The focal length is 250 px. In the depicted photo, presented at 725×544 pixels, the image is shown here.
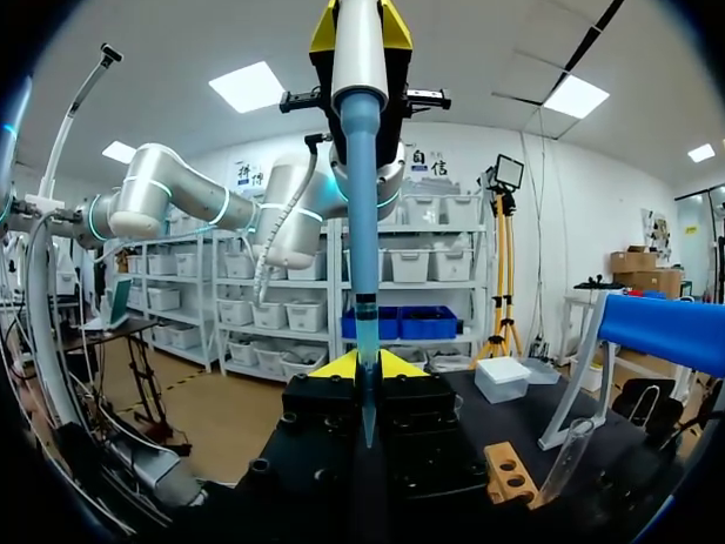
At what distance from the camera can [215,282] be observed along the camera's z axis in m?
2.012

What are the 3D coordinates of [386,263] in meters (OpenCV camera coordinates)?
(0.173, -0.061, 1.826)

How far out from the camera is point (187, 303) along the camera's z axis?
2594 millimetres

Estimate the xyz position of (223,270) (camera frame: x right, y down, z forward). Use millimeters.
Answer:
(-1478, 0, 2349)

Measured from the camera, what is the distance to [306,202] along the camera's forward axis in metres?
0.346

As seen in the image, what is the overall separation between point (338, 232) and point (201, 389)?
6.016 feet

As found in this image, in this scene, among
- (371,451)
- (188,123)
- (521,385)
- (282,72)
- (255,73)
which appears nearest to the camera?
(371,451)

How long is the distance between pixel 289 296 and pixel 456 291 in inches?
63.74

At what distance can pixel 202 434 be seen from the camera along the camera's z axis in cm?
108.7

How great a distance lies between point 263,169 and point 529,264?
3.082 metres

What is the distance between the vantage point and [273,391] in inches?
72.40

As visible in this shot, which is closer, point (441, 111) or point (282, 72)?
point (282, 72)

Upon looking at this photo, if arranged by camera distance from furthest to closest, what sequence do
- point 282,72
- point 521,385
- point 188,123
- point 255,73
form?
point 188,123 > point 282,72 > point 255,73 > point 521,385

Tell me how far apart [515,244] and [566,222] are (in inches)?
33.12

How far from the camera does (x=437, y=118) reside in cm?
216.1

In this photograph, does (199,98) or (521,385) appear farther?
(199,98)

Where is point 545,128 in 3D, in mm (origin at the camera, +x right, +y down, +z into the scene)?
(2117, -1642, 1913)

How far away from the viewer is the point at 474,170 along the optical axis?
221.0 cm

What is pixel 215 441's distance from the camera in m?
1.060

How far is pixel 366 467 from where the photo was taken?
298 mm

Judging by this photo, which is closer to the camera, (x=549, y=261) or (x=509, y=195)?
(x=509, y=195)

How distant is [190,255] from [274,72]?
6.105ft

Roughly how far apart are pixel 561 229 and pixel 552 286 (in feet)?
2.127
